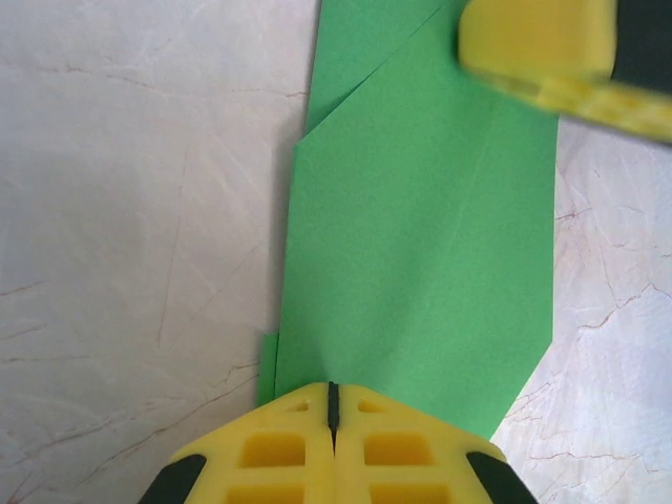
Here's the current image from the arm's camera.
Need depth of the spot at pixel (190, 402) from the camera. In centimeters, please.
7.8 centimeters
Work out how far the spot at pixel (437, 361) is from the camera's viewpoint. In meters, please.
0.114 meters
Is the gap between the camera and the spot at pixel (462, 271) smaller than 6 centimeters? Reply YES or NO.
NO
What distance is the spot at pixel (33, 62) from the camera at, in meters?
0.062 meters
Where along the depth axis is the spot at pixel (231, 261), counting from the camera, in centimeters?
8.1 centimeters
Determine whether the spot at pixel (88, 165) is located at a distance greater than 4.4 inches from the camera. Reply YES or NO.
NO
